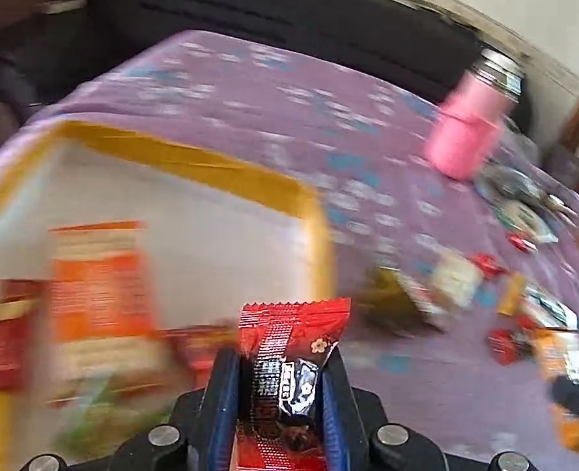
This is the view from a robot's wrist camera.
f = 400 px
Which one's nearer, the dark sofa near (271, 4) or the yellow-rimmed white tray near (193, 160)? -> yellow-rimmed white tray
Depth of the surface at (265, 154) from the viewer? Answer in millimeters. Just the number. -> 395
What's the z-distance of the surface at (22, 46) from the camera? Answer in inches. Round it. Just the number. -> 38
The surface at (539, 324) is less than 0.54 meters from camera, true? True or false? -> True.
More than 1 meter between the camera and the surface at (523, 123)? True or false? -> True.
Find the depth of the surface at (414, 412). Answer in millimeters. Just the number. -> 251
